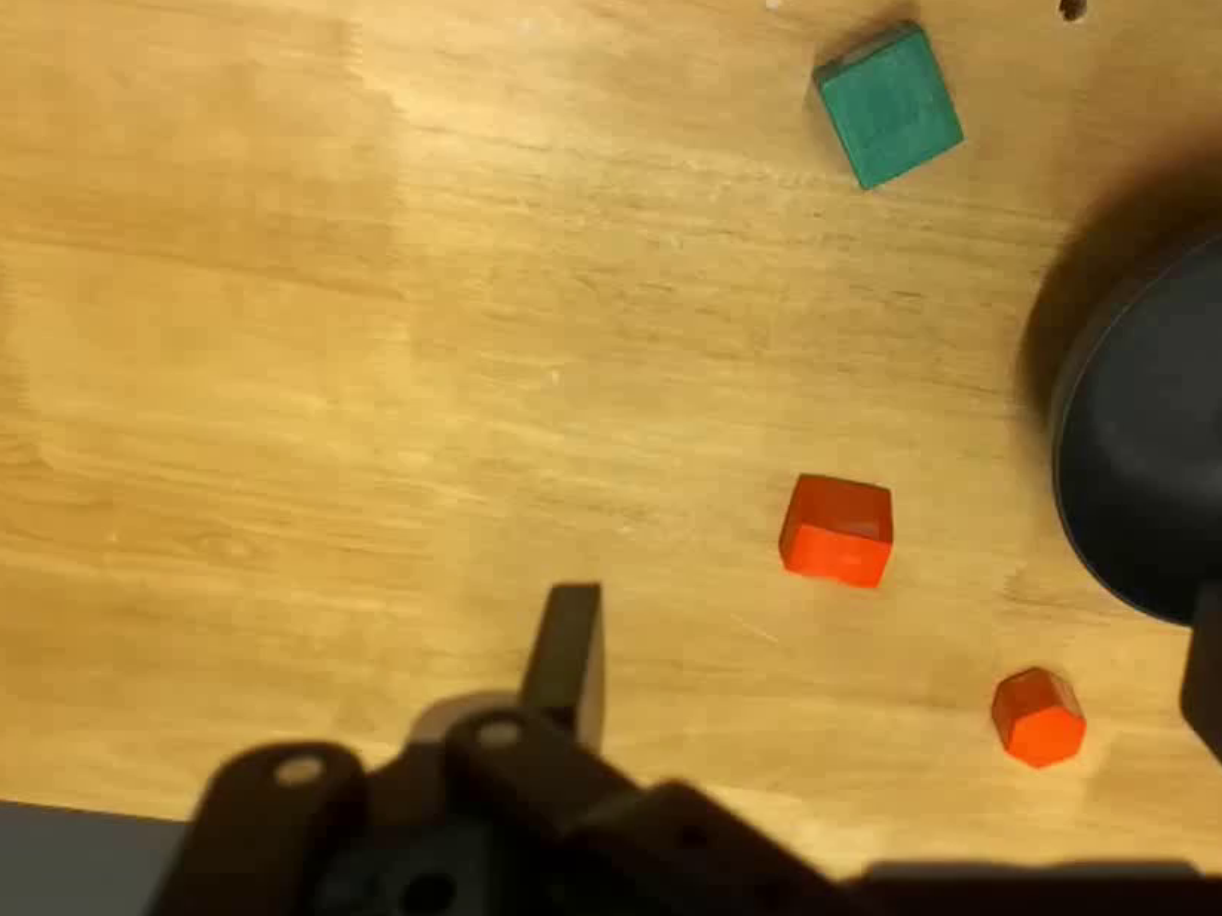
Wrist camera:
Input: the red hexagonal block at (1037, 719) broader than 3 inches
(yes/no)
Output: no
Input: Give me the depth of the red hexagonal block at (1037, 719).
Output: 49.9 centimeters or so.
